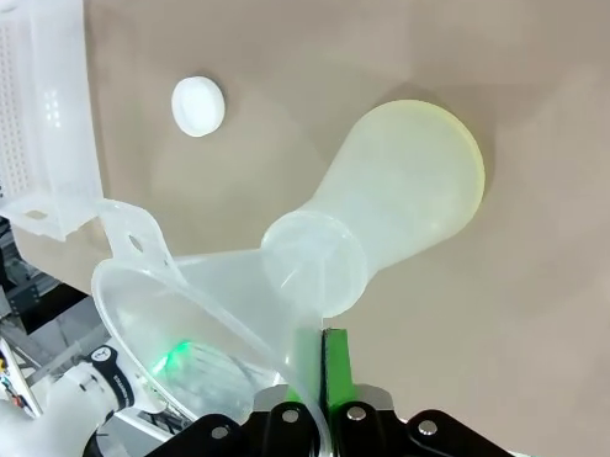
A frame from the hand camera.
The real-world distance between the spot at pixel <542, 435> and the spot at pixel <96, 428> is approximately 69.4 cm.
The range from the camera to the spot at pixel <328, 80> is 32.3 cm.
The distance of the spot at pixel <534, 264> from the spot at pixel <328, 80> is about 20.5 cm.
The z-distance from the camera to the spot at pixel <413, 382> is 39.0 cm.
